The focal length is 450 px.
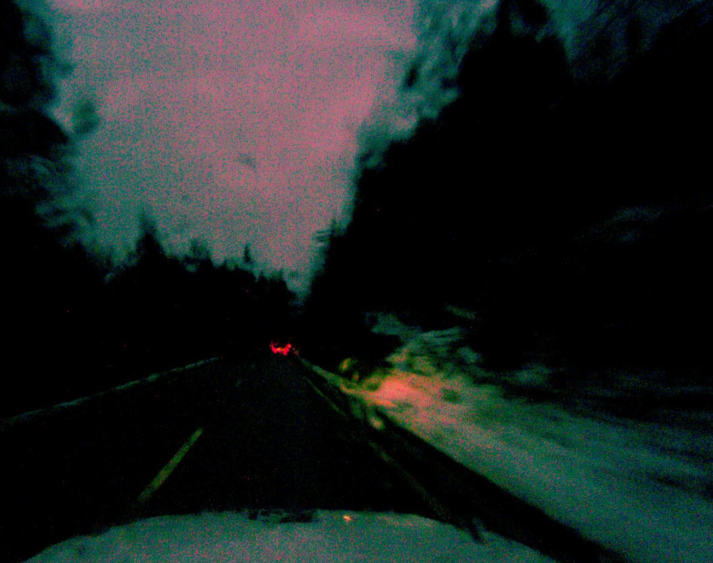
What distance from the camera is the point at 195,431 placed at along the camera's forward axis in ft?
23.8

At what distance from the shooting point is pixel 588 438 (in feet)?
19.7

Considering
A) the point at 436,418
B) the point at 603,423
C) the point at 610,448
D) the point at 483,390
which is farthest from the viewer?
the point at 483,390

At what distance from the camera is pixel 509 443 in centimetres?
678

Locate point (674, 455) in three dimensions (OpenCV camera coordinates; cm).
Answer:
(317, 177, 500)

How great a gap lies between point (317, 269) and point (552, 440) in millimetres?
51819

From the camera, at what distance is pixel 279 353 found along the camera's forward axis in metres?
66.3

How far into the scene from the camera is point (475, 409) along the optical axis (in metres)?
9.16

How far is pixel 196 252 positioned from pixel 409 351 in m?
51.8

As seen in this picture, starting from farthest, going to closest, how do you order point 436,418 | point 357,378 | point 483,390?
point 357,378
point 483,390
point 436,418

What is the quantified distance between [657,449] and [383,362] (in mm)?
9141

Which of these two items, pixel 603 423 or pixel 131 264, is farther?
pixel 131 264

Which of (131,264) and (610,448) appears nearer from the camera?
(610,448)

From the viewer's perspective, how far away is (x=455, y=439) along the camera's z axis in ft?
23.1

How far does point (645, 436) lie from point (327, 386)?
38.6 feet

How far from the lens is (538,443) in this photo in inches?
254

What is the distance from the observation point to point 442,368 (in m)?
12.7

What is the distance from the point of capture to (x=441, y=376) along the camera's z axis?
12.4 meters

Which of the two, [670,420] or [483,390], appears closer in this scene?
[670,420]

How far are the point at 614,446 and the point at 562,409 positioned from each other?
162 cm

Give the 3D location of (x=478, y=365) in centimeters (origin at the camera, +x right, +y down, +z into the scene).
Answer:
(286, 203, 1130)

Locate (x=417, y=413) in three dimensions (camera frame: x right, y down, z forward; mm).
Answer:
(1181, 2575, 8953)

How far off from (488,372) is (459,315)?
7.03 metres
